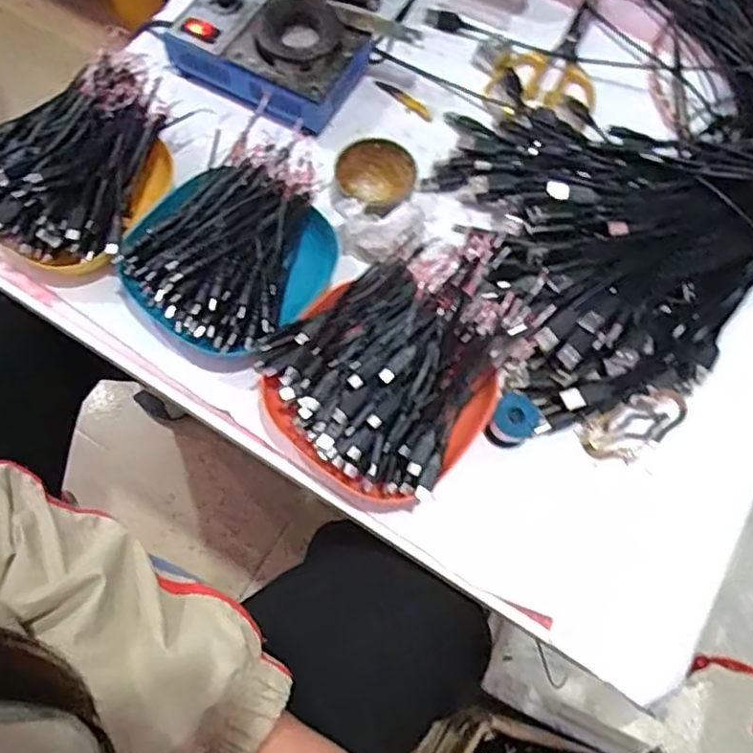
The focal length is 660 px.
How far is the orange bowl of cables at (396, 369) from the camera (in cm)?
44.1
